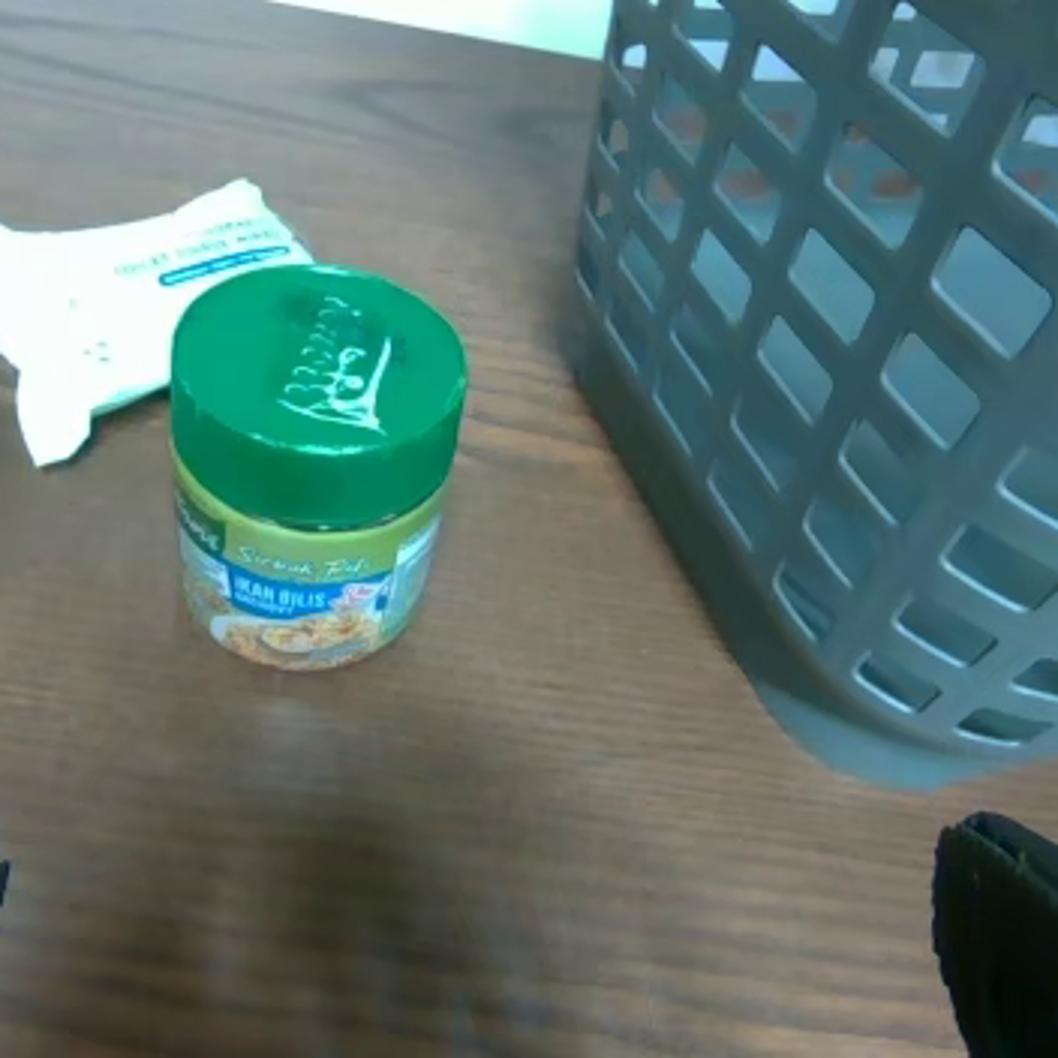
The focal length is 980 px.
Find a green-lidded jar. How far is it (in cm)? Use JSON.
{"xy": [317, 353], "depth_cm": 21.4}
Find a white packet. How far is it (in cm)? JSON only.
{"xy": [82, 293], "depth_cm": 28.8}
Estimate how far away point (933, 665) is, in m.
0.21
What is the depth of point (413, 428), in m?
0.20
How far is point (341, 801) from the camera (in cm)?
23.4
